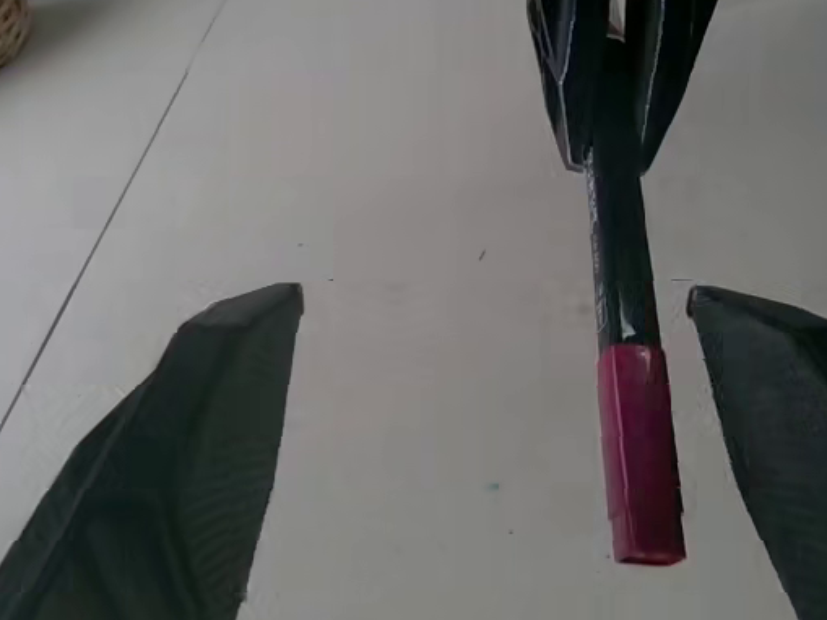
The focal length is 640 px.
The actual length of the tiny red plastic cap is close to 0.033 meters.
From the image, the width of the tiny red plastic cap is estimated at 0.011 meters.
